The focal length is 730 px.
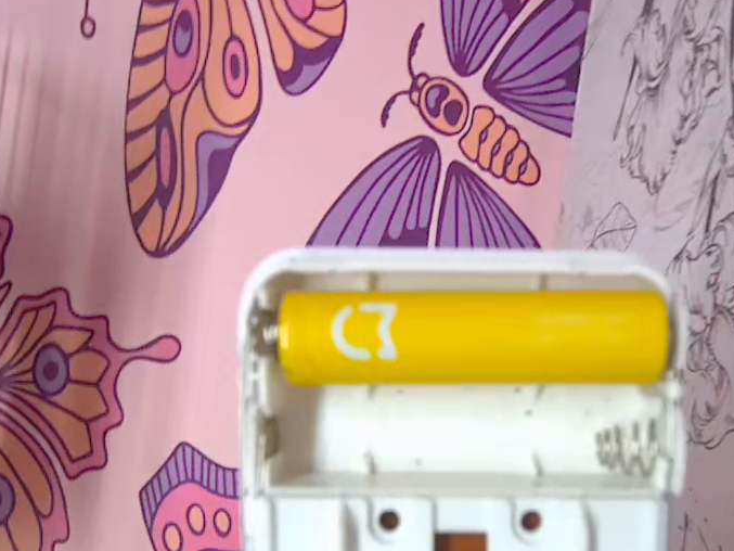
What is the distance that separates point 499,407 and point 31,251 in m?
0.39

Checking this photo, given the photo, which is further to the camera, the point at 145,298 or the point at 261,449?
the point at 145,298

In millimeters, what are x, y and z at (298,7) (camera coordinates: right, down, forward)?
(-36, -139, 454)

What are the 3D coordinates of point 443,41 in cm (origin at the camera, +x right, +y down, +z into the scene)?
(4.9, -12.8, 46.5)

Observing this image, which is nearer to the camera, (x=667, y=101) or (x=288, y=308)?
(x=288, y=308)

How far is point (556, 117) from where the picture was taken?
47.1 centimetres

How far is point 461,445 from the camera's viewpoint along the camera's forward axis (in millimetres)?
85

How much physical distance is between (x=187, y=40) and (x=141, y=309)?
14.1cm

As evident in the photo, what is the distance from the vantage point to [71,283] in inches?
16.61

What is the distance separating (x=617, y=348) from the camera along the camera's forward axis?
0.08m

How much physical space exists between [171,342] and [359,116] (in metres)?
0.16

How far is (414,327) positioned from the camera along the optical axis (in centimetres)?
8.0

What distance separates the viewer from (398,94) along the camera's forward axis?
458 mm

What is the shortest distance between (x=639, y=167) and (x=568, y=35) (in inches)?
6.32

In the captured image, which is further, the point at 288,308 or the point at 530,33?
the point at 530,33

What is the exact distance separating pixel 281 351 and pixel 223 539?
1.215 ft

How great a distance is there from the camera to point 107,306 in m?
0.42

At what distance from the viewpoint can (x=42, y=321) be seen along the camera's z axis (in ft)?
1.37

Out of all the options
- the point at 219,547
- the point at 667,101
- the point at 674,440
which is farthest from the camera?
the point at 219,547

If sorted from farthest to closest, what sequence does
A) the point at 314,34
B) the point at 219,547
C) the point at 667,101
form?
1. the point at 314,34
2. the point at 219,547
3. the point at 667,101

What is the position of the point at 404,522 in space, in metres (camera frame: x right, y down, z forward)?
(0.004, 0.025, 0.078)

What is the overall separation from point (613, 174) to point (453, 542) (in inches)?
12.80

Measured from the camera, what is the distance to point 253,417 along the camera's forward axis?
0.09 m
